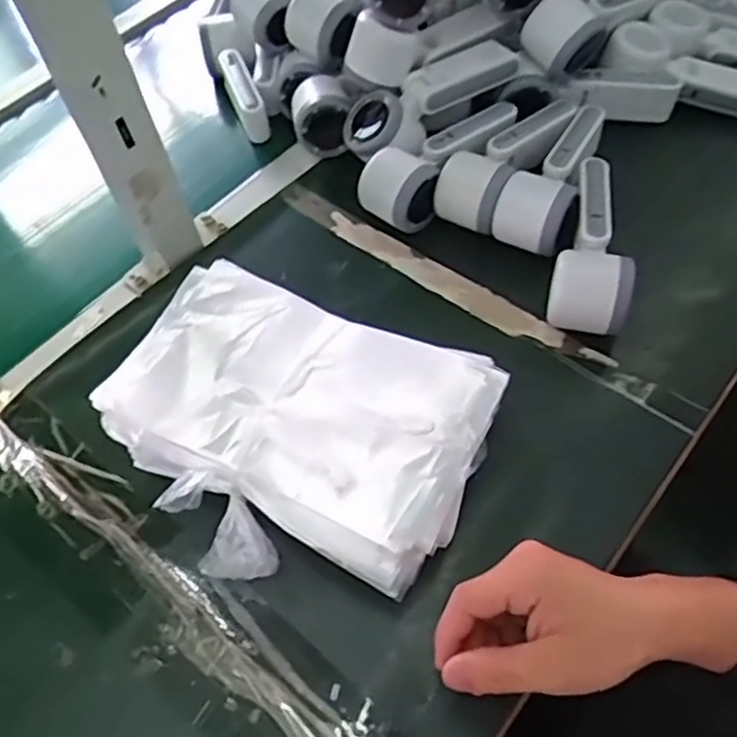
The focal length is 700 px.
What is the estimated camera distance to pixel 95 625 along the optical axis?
0.445 meters

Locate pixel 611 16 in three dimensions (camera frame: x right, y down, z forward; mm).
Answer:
(224, -323, 646)

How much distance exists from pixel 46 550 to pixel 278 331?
214 mm

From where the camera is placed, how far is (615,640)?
0.364 m

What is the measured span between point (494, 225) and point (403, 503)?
0.876 ft

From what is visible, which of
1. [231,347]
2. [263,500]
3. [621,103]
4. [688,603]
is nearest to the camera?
[688,603]

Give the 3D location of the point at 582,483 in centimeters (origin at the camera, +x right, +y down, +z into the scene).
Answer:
(17.0, 9.2, 55.8)

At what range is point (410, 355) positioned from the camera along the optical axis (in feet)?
1.583

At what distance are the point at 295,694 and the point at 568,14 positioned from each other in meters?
0.572

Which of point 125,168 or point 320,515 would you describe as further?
point 125,168

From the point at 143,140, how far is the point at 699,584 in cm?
46.5

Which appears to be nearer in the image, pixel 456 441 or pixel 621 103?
pixel 456 441

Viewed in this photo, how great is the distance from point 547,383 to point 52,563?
1.217 ft

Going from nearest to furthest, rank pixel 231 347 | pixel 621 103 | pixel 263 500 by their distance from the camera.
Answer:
pixel 263 500 < pixel 231 347 < pixel 621 103

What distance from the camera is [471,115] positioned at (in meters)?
0.642

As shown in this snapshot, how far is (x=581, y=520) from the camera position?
56.9 centimetres

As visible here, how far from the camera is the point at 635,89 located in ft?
2.114

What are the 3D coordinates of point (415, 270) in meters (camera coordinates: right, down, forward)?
(0.039, -0.082, 0.588)

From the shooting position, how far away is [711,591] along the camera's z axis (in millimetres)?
397

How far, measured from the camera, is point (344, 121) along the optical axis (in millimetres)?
630

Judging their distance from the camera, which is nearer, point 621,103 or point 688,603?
point 688,603

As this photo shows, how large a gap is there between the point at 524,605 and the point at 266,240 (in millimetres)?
390

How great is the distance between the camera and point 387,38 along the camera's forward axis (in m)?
0.596
